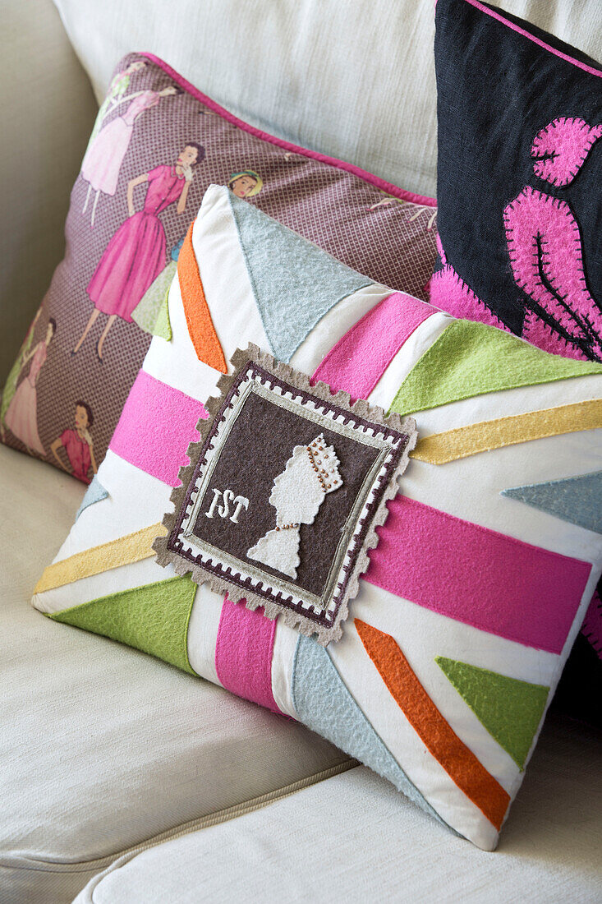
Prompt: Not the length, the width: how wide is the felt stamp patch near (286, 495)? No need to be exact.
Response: 18 cm

